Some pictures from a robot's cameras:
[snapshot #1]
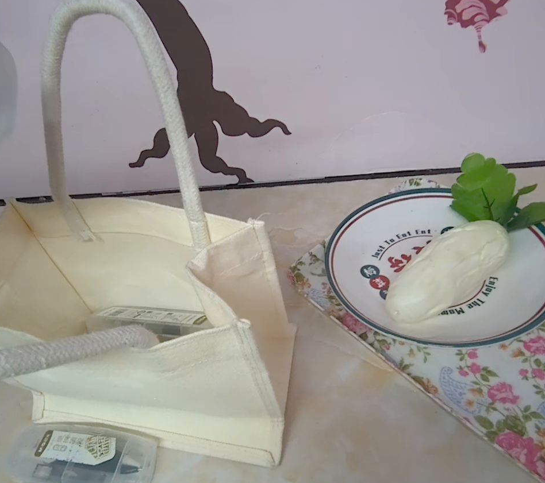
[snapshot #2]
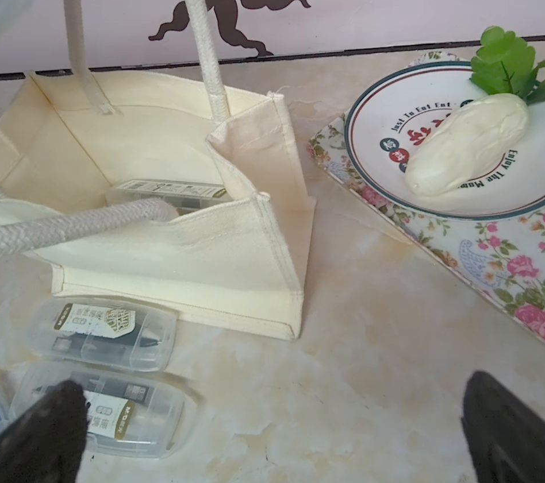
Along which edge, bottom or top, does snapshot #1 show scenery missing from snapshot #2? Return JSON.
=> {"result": "top"}
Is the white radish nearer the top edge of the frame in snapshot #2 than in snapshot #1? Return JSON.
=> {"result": "yes"}
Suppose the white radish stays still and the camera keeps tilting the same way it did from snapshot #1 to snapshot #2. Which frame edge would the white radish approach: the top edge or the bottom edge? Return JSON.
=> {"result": "the top edge"}
